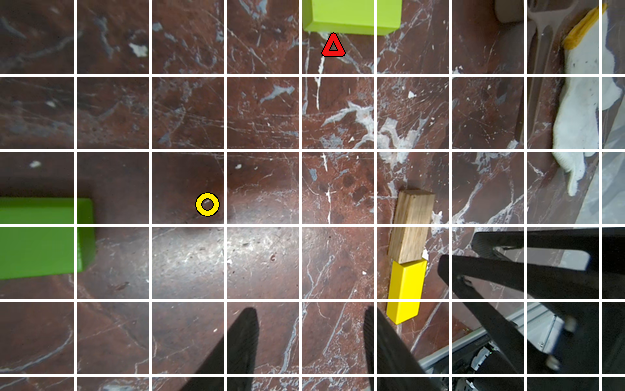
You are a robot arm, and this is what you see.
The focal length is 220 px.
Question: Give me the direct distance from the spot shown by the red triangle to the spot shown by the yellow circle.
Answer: 11.9 cm

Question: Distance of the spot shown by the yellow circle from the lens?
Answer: 12.9 cm

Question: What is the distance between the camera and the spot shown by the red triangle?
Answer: 13.6 cm

